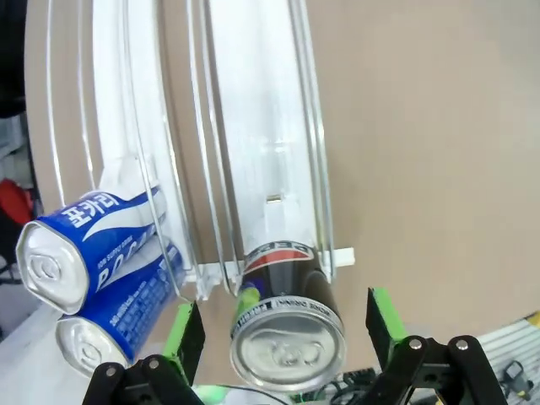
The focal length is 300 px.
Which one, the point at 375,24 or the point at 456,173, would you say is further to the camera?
the point at 456,173

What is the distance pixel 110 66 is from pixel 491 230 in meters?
0.415

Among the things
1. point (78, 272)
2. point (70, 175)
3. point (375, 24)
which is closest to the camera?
point (78, 272)

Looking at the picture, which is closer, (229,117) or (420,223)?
(229,117)

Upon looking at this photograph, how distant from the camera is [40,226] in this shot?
12.1 centimetres

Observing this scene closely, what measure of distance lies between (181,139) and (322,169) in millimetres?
123

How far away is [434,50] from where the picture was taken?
22.6 centimetres

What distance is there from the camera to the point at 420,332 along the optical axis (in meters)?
0.306

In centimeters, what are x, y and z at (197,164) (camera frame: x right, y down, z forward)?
(-6.7, -4.6, 25.1)

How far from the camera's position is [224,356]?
1.019 feet

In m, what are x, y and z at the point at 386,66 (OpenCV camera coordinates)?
(0.096, -0.133, 0.232)

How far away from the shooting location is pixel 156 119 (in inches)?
9.32

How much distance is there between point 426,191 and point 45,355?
5.235ft

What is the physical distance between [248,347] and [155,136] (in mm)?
192

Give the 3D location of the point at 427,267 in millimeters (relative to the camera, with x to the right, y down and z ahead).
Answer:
(155, 51, 284)

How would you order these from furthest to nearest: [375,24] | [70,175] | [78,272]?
1. [70,175]
2. [375,24]
3. [78,272]

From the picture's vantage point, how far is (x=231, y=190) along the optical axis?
257 millimetres

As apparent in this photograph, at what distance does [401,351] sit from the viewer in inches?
3.64

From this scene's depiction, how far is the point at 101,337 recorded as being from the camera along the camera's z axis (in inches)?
5.43

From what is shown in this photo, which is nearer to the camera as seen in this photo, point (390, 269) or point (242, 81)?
point (242, 81)

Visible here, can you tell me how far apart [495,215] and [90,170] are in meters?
0.416

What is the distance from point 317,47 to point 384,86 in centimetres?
6.6

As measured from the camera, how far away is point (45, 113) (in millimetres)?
235
